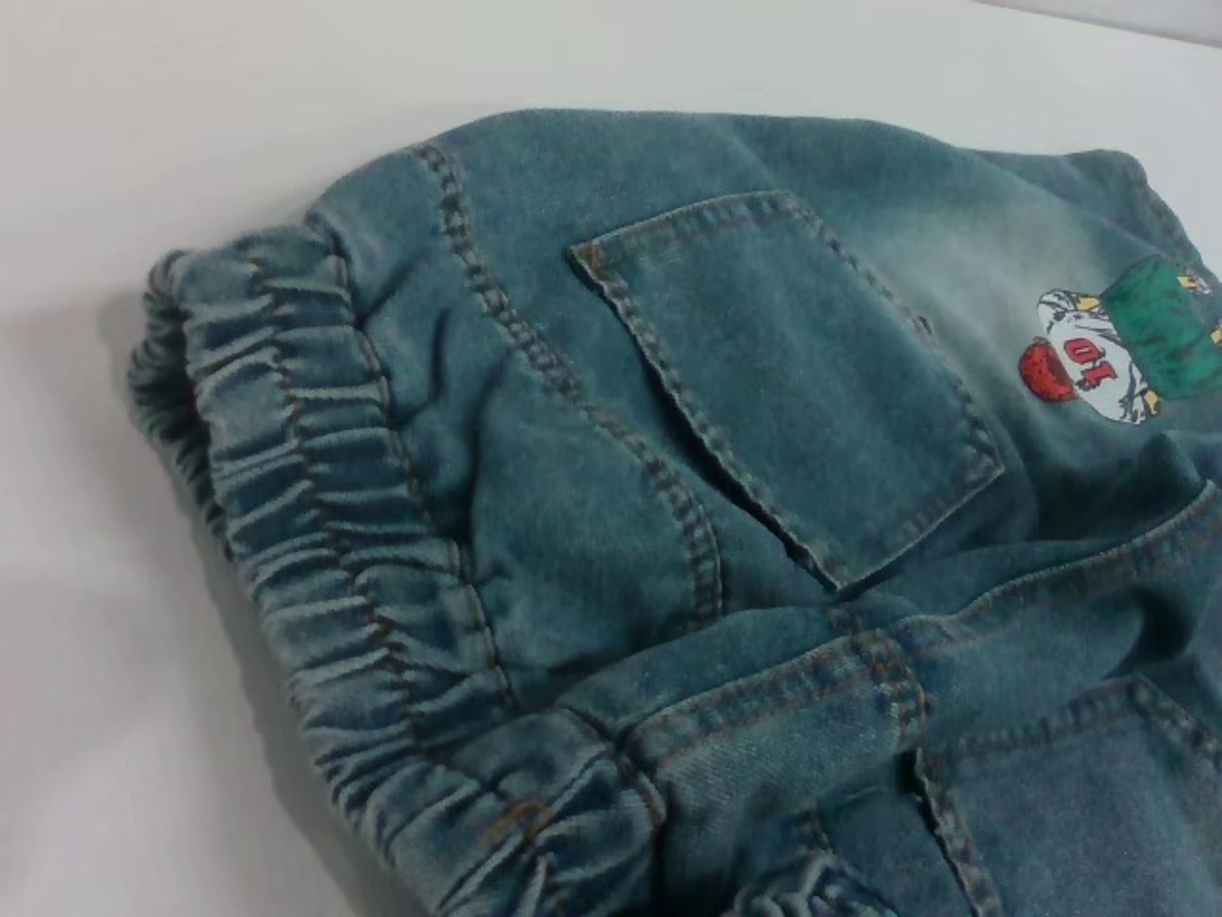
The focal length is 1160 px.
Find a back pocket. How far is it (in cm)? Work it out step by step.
Pixel: (812, 386)
Opposite edges: (682, 210), (926, 533)
Span in pixels = sqrt((926 - 682)^2 + (533 - 210)^2) = 405 px
Physical span ≈ 12.0 cm
Distance from the camera = focal length * physical span / span in pixels = 1160 * 12.0 / 405 = 34.4 cm
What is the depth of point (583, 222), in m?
0.33
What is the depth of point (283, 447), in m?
0.23
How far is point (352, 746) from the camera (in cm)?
21.0
